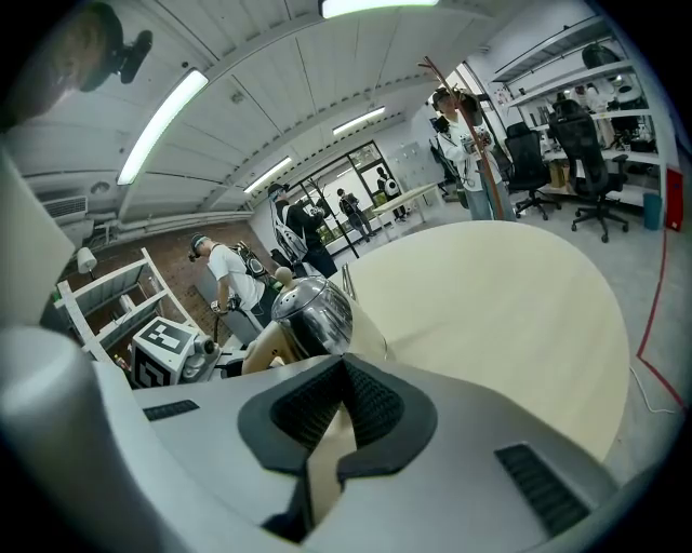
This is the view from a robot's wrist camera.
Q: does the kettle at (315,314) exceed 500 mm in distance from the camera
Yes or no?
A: no
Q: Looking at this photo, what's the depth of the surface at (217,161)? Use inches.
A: 79.3 in
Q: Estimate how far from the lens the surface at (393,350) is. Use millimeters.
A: 299 mm
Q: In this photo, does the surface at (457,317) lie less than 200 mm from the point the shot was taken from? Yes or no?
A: no
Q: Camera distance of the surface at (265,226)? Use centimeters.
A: 442.4 cm
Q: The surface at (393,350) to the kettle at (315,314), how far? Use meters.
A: 0.188 m
